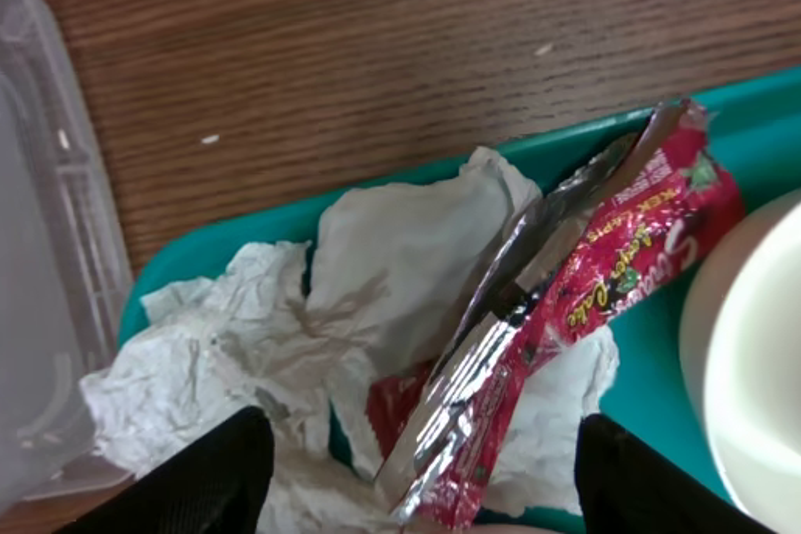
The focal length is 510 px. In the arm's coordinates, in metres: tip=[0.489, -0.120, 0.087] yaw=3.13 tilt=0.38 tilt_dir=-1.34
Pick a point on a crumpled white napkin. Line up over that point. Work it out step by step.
Crumpled white napkin: at (378, 270)
Spot straight below the gripper: (438, 363)
Offset right in the image ≈ -0.019 m
Offset up in the image ≈ 0.024 m
Image right, in the arm's axes = (cos(yaw), sin(yaw)) = (cos(3.13), sin(3.13)) = (-1.000, 0.012)
Image up, in the arm's axes = (-sin(yaw), cos(yaw)) = (-0.012, -1.000)
Move = offset right × image right + offset up × image up = -0.019 × (-1.000, 0.012) + 0.024 × (-0.012, -1.000) = (0.019, -0.024) m
Target = tip + move = (0.489, -0.120) + (0.019, -0.024) = (0.508, -0.144) m
Distance to move = √(0.019² + (-0.024)²) = 0.031 m
Already lined up (within 0.02 m)? 0.031 ≥ 0.02, so no
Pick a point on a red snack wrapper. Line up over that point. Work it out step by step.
Red snack wrapper: at (580, 299)
Spot straight below the gripper: (438, 363)
Offset right in the image ≈ 0.039 m
Offset up in the image ≈ 0.018 m
Image right, in the arm's axes = (cos(yaw), sin(yaw)) = (cos(3.13), sin(3.13)) = (-1.000, 0.012)
Image up, in the arm's axes = (-sin(yaw), cos(yaw)) = (-0.012, -1.000)
Move = offset right × image right + offset up × image up = 0.039 × (-1.000, 0.012) + 0.018 × (-0.012, -1.000) = (-0.039, -0.018) m
Target = tip + move = (0.489, -0.120) + (-0.039, -0.018) = (0.450, -0.138) m
Distance to move = √((-0.039)² + (-0.018)²) = 0.043 m
Already lined up (within 0.02 m)? 0.043 ≥ 0.02, so no
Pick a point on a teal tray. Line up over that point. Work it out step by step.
Teal tray: at (798, 114)
Spot straight below the gripper: (438, 363)
Offset right in the image ≈ 0.111 m
Offset up in the image ≈ 0.074 m
Image right, in the arm's axes = (cos(yaw), sin(yaw)) = (cos(3.13), sin(3.13)) = (-1.000, 0.012)
Image up, in the arm's axes = (-sin(yaw), cos(yaw)) = (-0.012, -1.000)
Move = offset right × image right + offset up × image up = 0.111 × (-1.000, 0.012) + 0.074 × (-0.012, -1.000) = (-0.112, -0.073) m
Target = tip + move = (0.489, -0.120) + (-0.112, -0.073) = (0.377, -0.193) m
Distance to move = √((-0.112)² + (-0.073)²) = 0.134 m
Already lined up (within 0.02 m)? 0.134 ≥ 0.02, so no
